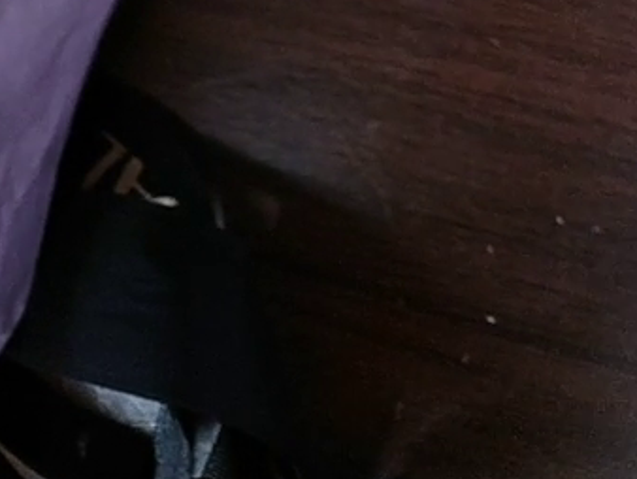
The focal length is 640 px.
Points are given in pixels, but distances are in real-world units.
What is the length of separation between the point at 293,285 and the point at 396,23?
0.129ft

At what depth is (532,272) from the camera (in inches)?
3.33

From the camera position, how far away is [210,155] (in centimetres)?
8.9

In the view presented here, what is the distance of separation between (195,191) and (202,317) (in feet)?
0.056

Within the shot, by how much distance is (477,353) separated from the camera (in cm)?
8.9

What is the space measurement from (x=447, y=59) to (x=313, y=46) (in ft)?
0.058

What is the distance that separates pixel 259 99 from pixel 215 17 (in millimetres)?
13

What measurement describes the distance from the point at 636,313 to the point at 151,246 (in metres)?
0.067

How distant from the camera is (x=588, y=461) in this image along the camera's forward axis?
0.091 m

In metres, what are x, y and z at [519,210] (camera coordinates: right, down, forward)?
(0.027, -0.004, 0.083)

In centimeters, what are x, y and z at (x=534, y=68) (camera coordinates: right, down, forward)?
(2.8, -2.1, 7.7)

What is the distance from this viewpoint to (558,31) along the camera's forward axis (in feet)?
0.246

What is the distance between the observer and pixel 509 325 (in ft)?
0.286

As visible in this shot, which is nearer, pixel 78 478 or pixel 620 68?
pixel 620 68

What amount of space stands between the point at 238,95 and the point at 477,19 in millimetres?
34

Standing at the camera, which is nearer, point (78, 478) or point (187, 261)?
point (187, 261)

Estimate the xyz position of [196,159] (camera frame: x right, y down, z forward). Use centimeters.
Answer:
(-1.7, -1.1, 8.9)

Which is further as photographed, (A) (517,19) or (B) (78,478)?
(B) (78,478)

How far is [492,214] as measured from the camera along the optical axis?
0.274 feet

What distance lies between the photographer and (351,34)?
81 mm

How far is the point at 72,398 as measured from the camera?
0.107 metres
